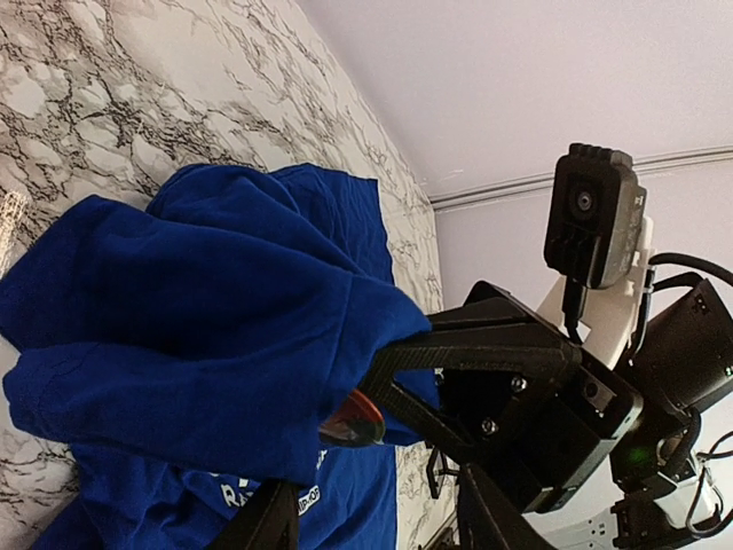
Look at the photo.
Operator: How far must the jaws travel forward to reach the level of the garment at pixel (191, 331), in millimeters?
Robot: 41 millimeters.
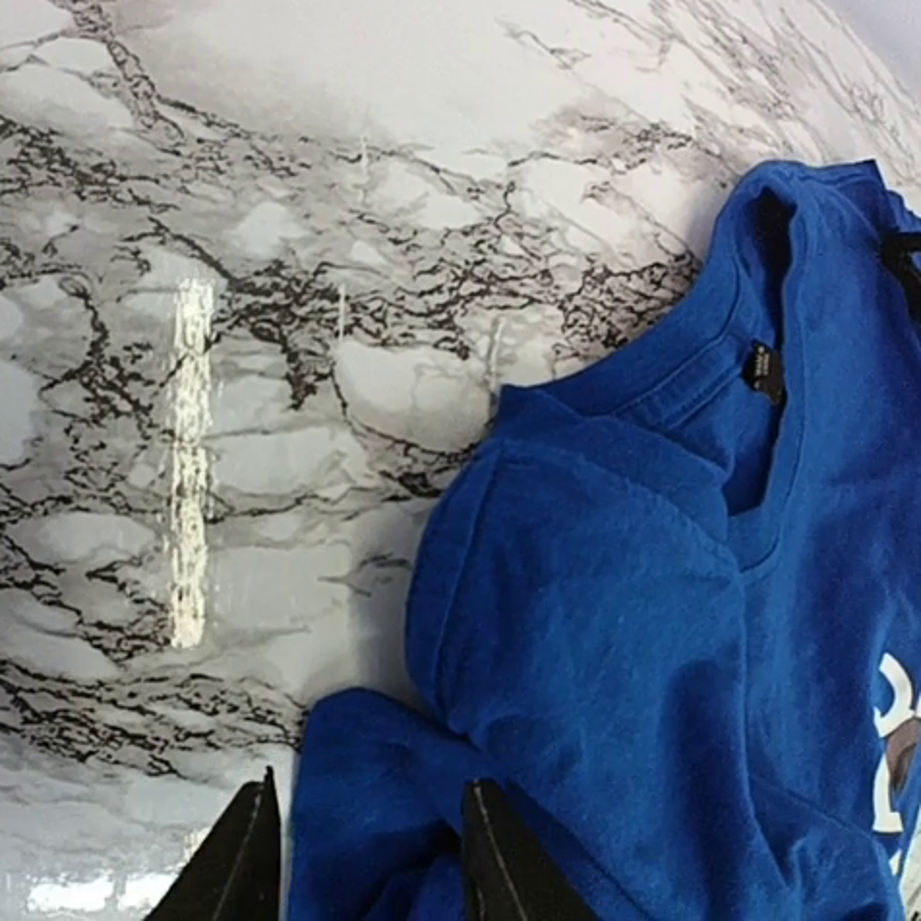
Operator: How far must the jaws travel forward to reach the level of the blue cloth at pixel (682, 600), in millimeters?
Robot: 38 millimeters.
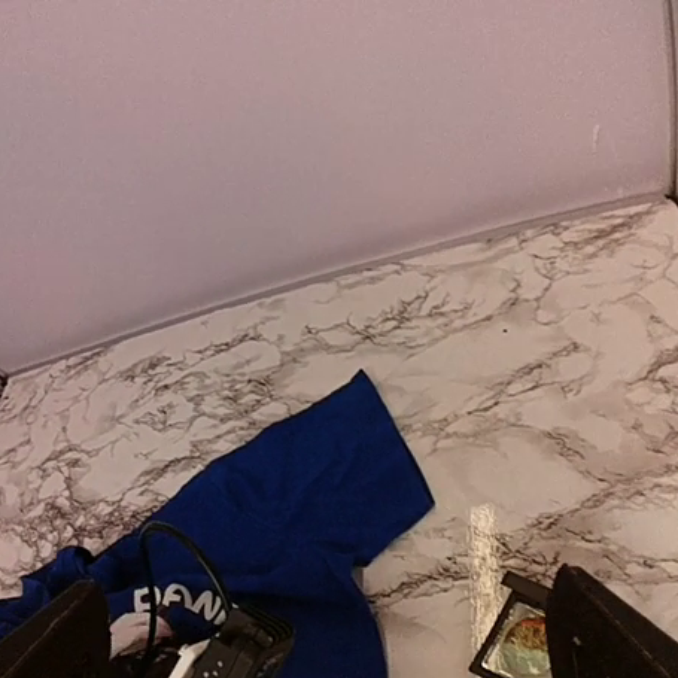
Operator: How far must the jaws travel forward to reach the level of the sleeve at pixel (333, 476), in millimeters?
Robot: 308 millimeters.
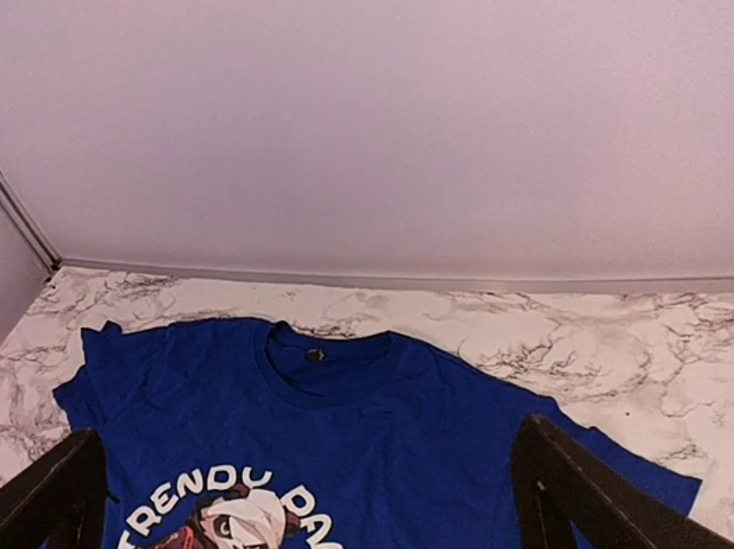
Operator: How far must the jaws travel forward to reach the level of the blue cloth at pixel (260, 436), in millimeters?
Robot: 236 millimeters.
